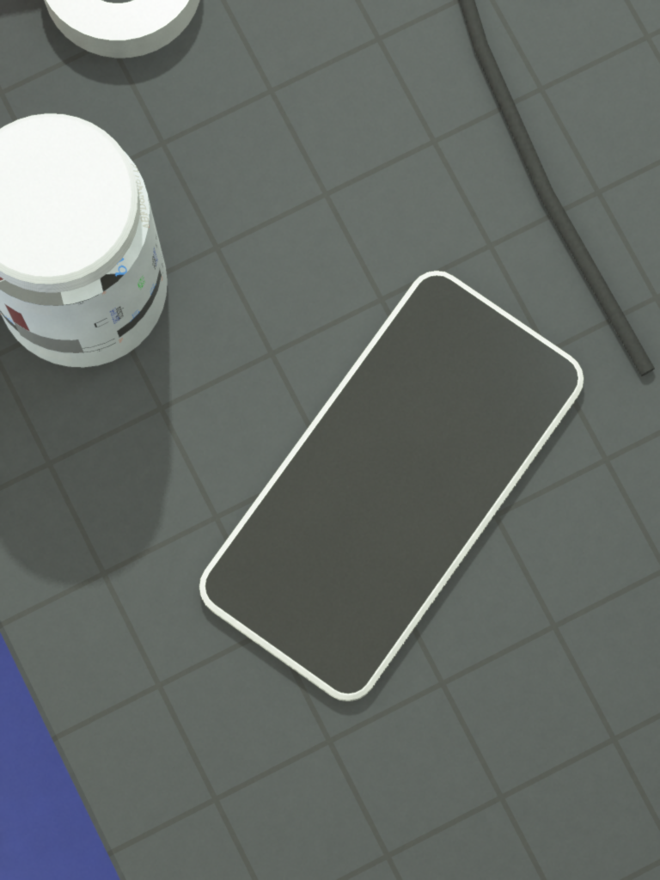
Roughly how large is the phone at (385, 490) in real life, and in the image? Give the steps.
Real size ~ 15.1 cm
Edge pixels: (271, 652), (510, 315)
Size in pixels = sqrt((510 - 271)**2 + (652 - 315)**2) = 413 px
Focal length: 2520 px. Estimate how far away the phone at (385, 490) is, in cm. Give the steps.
Depth = focal length * real size / size in pixels = 2520 * 15.1 / 413 = 92.1 cm
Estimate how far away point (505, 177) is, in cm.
93.7
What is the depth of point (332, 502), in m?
0.905
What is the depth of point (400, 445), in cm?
90.9
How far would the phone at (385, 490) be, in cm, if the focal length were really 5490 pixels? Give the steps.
Depth = focal length * real size / size in pixels = 5490 * 15.1 / 413 = 200.7 cm
